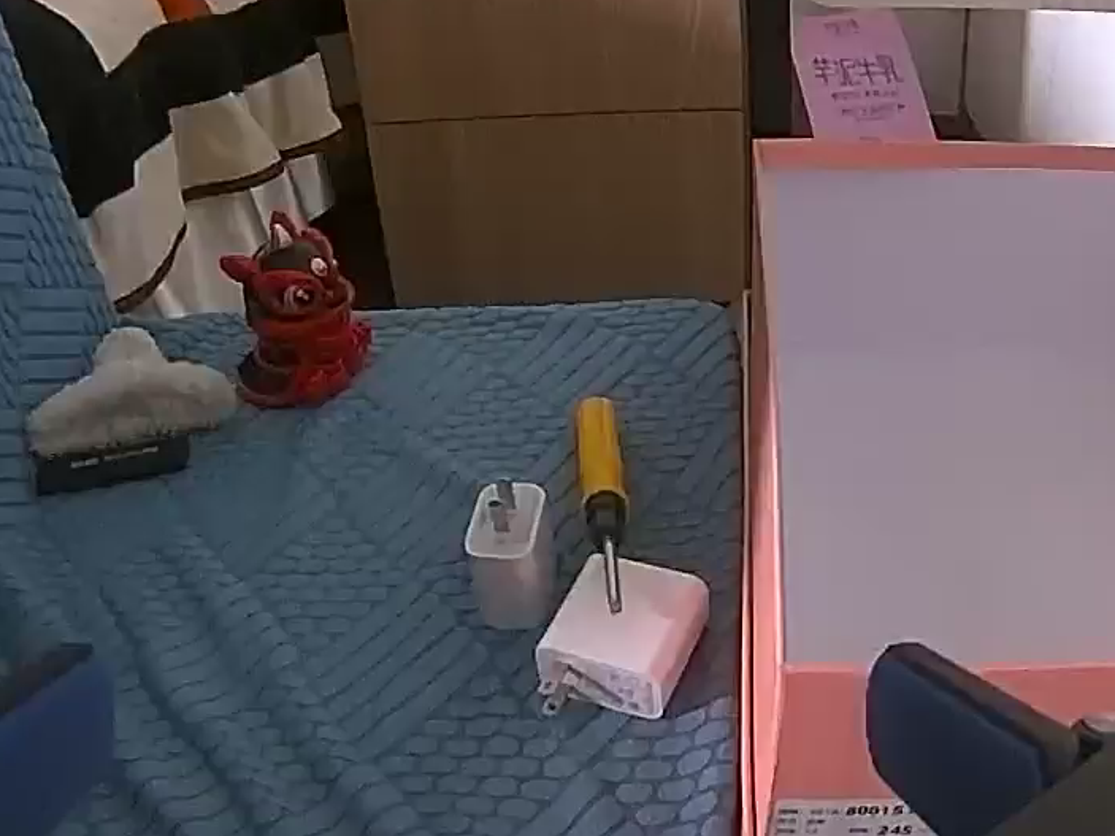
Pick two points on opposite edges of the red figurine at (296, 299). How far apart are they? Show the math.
Physical size ~ 10.0 cm
Endpoints: (285, 215), (312, 407)
Size in the image = sqrt((312 - 285)**2 + (407 - 215)**2) = 194 px
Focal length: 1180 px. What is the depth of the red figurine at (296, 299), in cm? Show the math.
Distance from the camera = focal length * physical size / size in the image = 1180 * 10.0 / 194 = 60.8 cm
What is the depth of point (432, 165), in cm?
121.1
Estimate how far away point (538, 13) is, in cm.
109.8
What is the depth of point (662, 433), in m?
0.553
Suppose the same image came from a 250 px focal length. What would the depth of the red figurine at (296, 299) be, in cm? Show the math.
Distance from the camera = focal length * physical size / size in the image = 250 * 10.0 / 194 = 12.9 cm
